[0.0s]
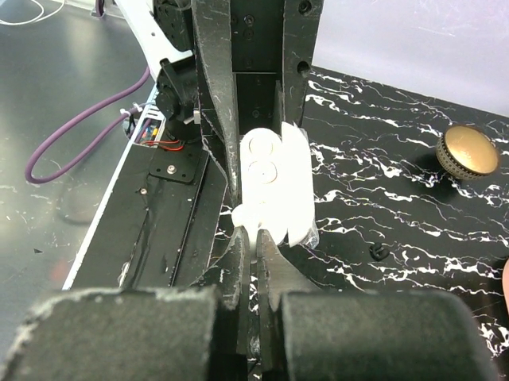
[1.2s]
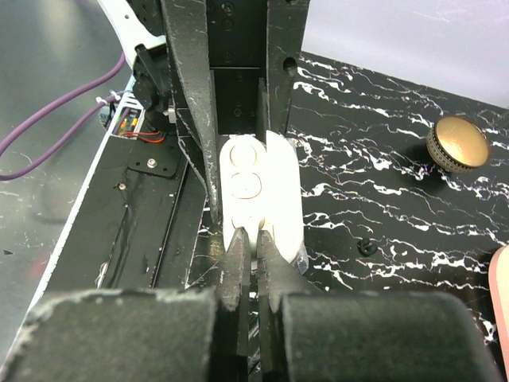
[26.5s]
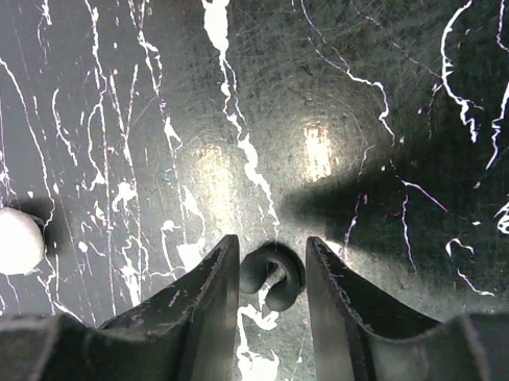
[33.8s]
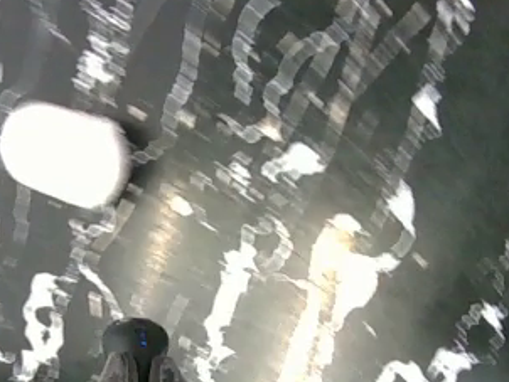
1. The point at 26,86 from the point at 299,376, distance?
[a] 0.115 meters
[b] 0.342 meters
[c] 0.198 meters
c
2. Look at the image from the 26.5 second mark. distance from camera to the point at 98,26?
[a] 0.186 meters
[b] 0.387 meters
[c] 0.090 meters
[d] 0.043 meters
a
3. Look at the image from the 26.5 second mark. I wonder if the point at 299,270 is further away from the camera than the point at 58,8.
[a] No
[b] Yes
a
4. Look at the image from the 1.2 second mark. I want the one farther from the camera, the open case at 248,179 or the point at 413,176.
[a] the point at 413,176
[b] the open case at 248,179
a
